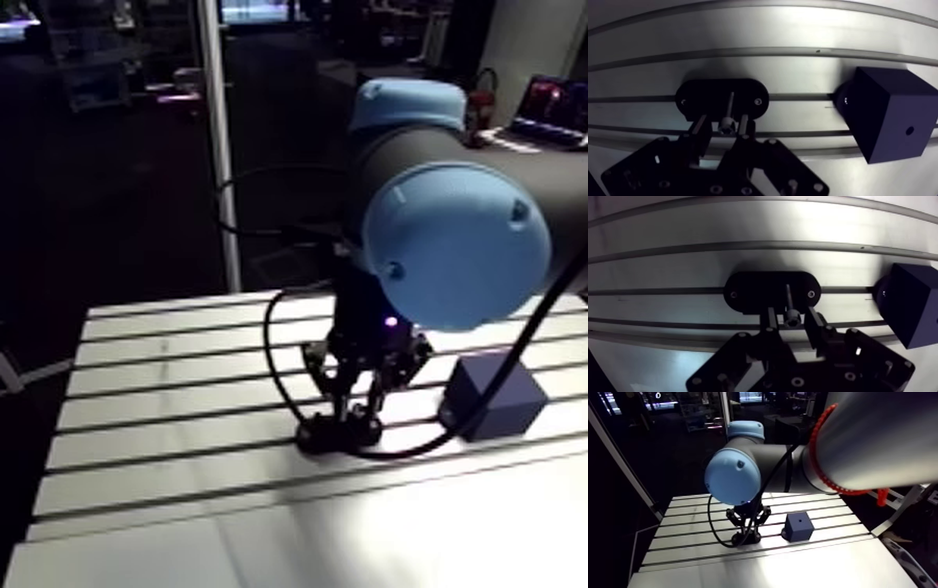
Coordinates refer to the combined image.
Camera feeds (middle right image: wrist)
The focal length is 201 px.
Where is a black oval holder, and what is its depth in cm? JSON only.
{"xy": [749, 292], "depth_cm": 20.6}
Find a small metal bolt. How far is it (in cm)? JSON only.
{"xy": [789, 302], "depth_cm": 18.5}
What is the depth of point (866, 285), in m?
0.209
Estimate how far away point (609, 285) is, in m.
0.221
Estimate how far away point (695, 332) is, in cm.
25.0
